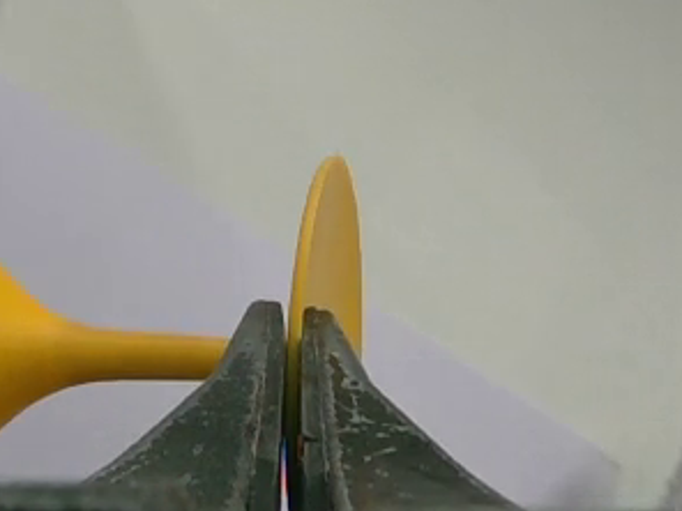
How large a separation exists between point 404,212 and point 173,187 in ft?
0.869

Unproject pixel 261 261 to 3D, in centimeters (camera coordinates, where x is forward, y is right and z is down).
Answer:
(95.3, -8.4, 0.5)

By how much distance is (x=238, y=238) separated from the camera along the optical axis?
0.953 meters

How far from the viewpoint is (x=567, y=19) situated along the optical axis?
3.721 feet

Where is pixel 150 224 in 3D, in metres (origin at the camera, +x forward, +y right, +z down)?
(0.939, -0.200, -0.033)

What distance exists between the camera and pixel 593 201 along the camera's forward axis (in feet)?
3.554

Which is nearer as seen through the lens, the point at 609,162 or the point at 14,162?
the point at 14,162

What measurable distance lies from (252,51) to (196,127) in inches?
4.61

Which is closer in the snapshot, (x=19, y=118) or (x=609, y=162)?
(x=19, y=118)

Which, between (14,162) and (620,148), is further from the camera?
(620,148)

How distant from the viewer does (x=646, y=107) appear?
3.692 feet

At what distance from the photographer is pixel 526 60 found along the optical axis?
1.111 metres

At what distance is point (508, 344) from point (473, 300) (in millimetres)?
62

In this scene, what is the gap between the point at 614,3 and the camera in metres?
1.153

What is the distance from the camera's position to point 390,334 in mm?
995

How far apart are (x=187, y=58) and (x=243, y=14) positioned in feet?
0.292

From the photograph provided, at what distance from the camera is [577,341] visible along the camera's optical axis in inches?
41.00

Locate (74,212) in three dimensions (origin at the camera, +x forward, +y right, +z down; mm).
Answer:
(930, -278, -45)

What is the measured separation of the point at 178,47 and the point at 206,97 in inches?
2.80

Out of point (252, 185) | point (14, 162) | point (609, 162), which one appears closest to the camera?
point (14, 162)

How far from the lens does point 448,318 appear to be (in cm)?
101.9

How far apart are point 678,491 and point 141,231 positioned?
60.4 cm

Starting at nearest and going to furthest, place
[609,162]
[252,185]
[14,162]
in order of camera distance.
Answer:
[14,162]
[252,185]
[609,162]
